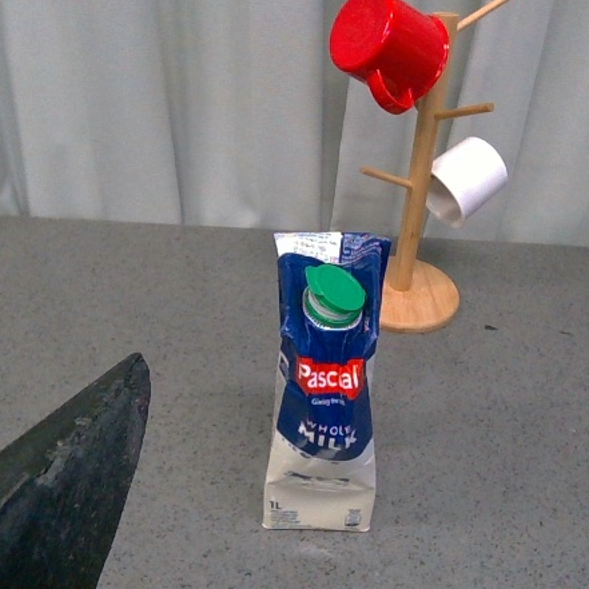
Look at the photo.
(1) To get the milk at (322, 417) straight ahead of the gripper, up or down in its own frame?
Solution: Down
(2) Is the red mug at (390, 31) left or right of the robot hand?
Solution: Right
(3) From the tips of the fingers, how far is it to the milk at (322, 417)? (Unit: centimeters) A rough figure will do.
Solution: 18 centimeters
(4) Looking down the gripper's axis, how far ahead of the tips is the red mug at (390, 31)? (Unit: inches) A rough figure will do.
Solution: 13 inches
